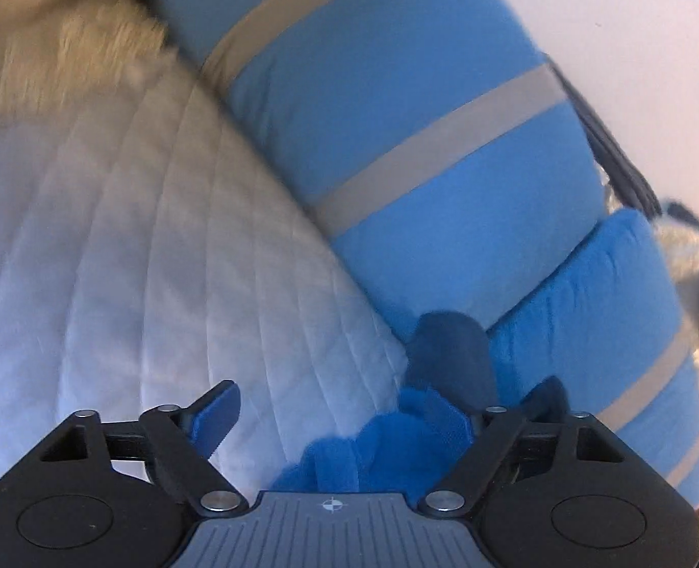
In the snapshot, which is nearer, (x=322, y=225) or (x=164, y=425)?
(x=164, y=425)

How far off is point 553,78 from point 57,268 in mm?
480

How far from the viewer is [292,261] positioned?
0.34m

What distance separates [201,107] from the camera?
1.150 ft

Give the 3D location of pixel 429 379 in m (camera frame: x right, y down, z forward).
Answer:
(0.056, 0.066, 0.253)

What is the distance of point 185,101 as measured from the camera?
33.6cm

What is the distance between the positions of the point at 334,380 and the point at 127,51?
36.9 centimetres

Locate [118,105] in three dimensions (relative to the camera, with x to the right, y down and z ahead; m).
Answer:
(-0.198, -0.159, 0.262)

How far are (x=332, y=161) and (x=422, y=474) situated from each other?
282 mm

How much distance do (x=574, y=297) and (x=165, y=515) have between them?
1.432 ft

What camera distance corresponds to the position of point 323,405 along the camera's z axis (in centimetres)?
26.9

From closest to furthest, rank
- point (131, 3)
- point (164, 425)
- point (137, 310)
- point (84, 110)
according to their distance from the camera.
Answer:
point (164, 425) → point (137, 310) → point (84, 110) → point (131, 3)

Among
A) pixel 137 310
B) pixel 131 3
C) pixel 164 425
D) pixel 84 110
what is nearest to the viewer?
pixel 164 425

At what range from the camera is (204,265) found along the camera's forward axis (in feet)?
0.85

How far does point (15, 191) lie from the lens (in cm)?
15.8

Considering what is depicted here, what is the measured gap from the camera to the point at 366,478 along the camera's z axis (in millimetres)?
196

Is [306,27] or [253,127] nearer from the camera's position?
[306,27]

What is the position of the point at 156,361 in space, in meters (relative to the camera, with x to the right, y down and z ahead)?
(-0.108, 0.043, 0.191)

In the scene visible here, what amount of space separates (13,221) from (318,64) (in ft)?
0.95

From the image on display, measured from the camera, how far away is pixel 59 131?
20.2cm

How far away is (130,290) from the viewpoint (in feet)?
0.66

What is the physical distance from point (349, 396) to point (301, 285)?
0.347 feet
